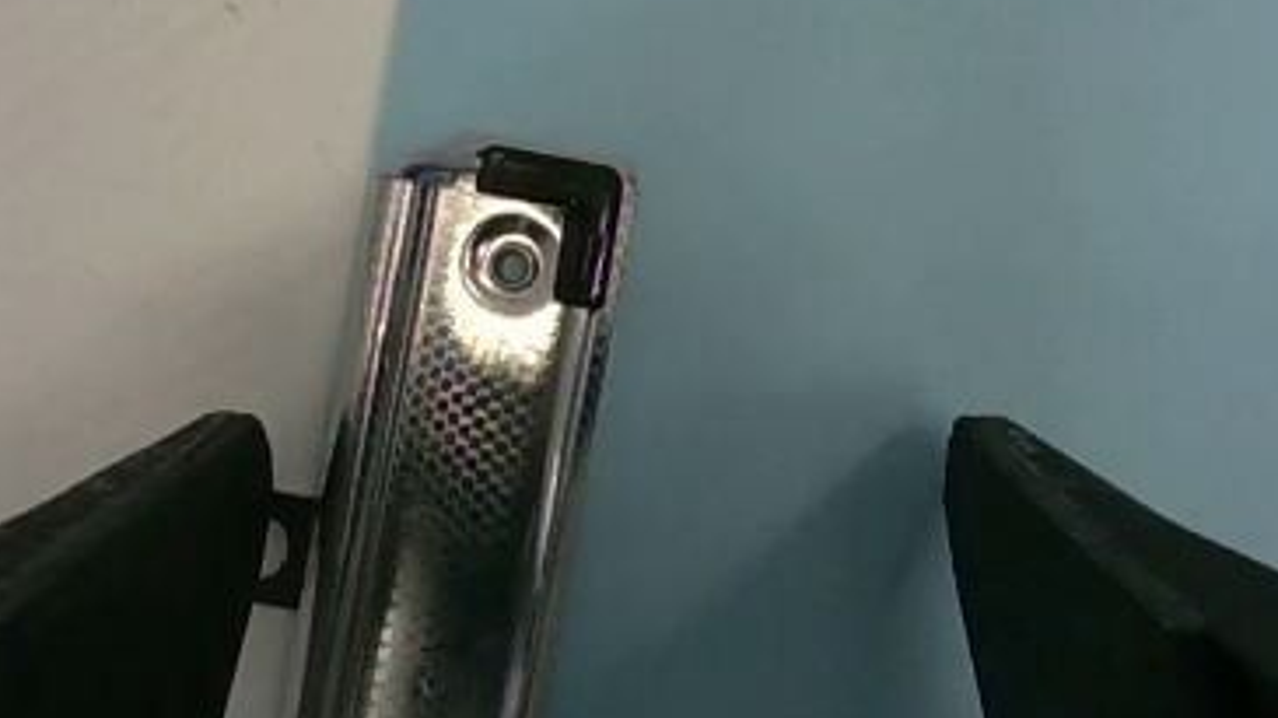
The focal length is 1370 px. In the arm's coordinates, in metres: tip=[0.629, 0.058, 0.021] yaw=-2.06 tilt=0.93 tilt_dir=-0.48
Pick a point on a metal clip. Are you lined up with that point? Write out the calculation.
Metal clip: at (463, 597)
Spot straight below the gripper: (600, 447)
Error right in the image: about -0.014 m
Error up in the image: about -0.016 m
Image right, in the arm's axes = (cos(yaw), sin(yaw)) = (cos(-2.06), sin(-2.06)) = (-0.470, -0.883)
Image up, in the arm's axes = (-sin(yaw), cos(yaw)) = (0.883, -0.470)
Move = error right * image right + error up * image up = -0.014 * (-0.470, -0.883) + (-0.016) * (0.883, -0.470) = (-0.008, 0.020) m
Target = tip + move = (0.629, 0.058) + (-0.008, 0.020) = (0.621, 0.078) m
Distance to move = sqrt((-0.008)^2 + 0.020^2) = 0.022 m
Lined up (within 0.02 m)? 0.022 >= 0.02, so no
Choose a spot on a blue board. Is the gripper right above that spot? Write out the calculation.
Blue board: at (1101, 36)
Spot straight below the gripper: (600, 447)
Error right in the image: about 0.057 m
Error up in the image: about 0.046 m
Image right, in the arm's axes = (cos(yaw), sin(yaw)) = (cos(-2.06), sin(-2.06)) = (-0.470, -0.883)
Image up, in the arm's axes = (-sin(yaw), cos(yaw)) = (0.883, -0.470)
Move = error right * image right + error up * image up = 0.057 * (-0.470, -0.883) + 0.046 * (0.883, -0.470) = (0.014, -0.072) m
Target = tip + move = (0.629, 0.058) + (0.014, -0.072) = (0.643, -0.014) m
Distance to move = sqrt(0.014^2 + (-0.072)^2) = 0.073 m
Lined up (within 0.02 m)? 0.073 >= 0.02, so no
